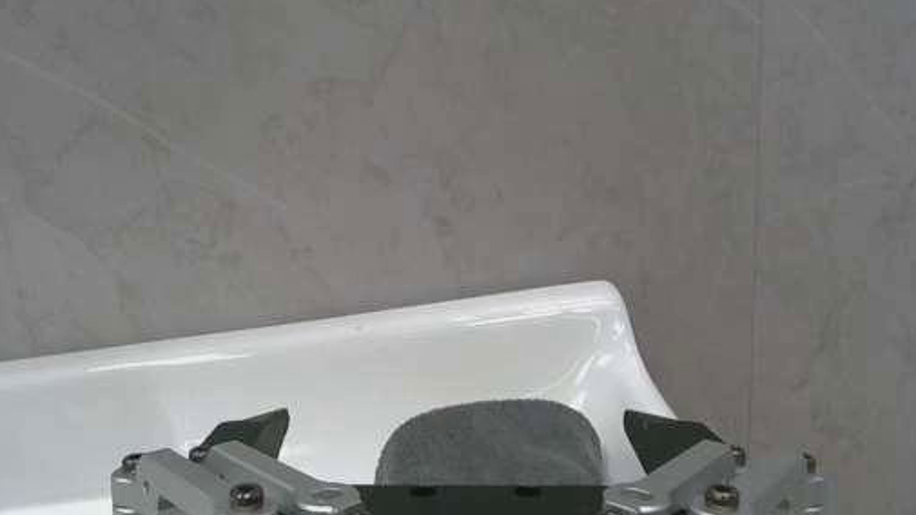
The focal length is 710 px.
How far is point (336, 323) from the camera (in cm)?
34.1
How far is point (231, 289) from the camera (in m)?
0.339
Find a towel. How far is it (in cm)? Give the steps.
Position in the image: (490, 446)
Edges: (385, 443), (599, 443)
Apparent span = 599 − 385 = 214 px
Real span ≈ 8.1 cm
Distance = focal length × real span / apparent span = 710 × 8.1 / 214 = 26.9 cm
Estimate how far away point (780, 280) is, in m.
0.363
